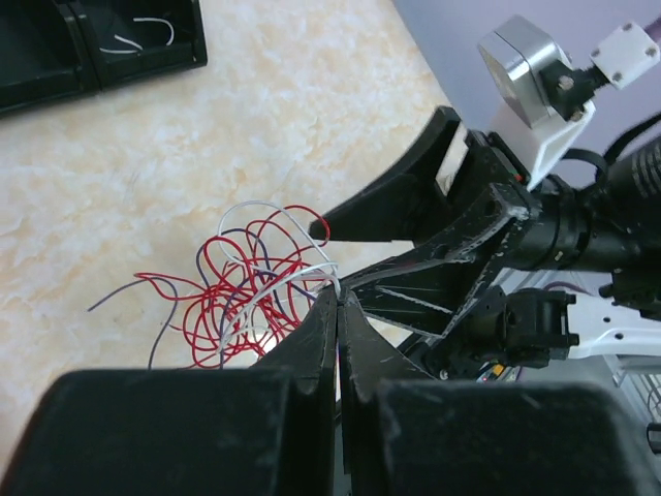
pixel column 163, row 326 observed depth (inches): 15
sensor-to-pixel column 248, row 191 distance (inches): 18
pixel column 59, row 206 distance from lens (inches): 14
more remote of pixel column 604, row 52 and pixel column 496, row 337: pixel column 496, row 337
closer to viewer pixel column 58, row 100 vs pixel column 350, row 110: pixel column 58, row 100
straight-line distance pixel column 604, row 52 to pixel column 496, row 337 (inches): 16
